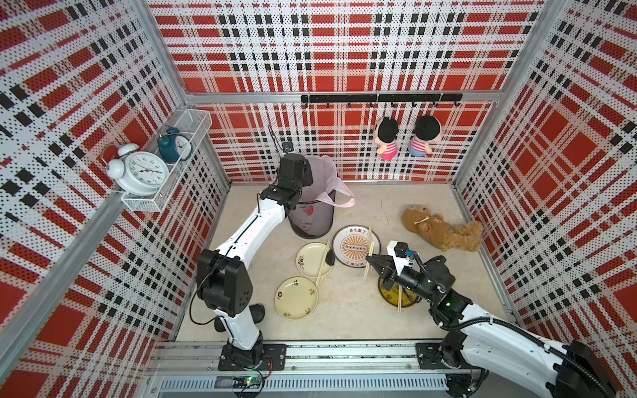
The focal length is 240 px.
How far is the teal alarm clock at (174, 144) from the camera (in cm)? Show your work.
Edge pixels: (174, 127), (174, 162)
Physical span ≈ 11.2 cm
Span in pixels = 162 − 127 = 35 px
Distance = focal length × physical span ÷ span in pixels = 240 × 11.2 ÷ 35 = 76.8 cm
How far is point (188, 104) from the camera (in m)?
0.913
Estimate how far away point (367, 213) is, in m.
1.123
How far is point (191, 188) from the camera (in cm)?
99.0
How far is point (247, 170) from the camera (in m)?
1.234
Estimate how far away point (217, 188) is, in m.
1.213
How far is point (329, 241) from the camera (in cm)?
99.4
